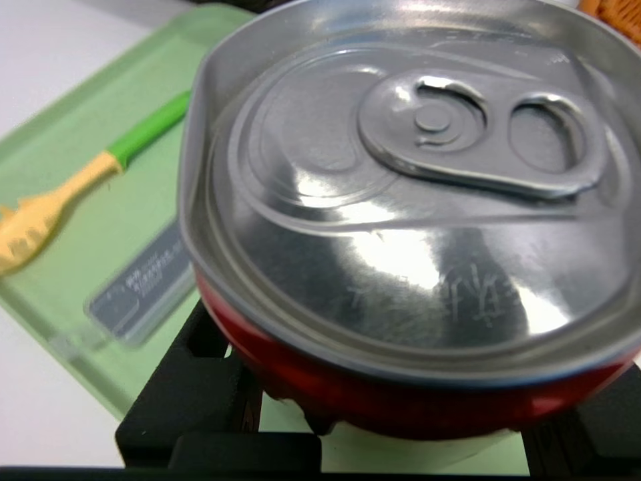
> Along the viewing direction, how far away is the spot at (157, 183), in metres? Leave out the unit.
0.281
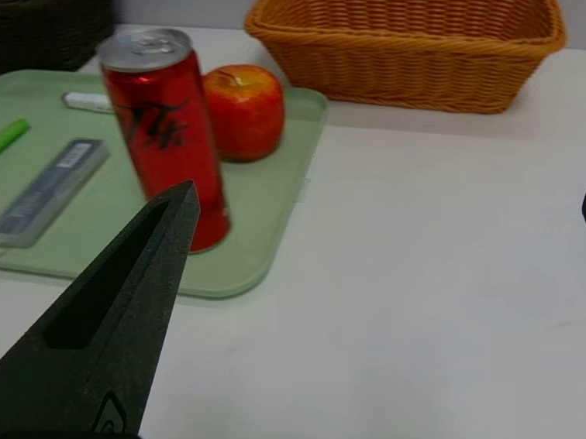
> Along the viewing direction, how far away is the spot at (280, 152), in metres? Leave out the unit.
0.455
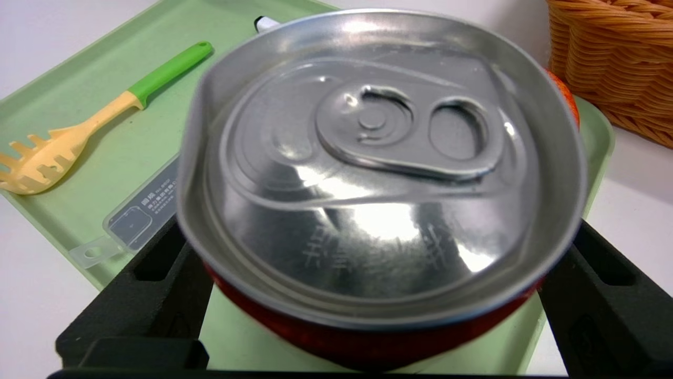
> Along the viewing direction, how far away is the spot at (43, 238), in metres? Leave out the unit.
0.209
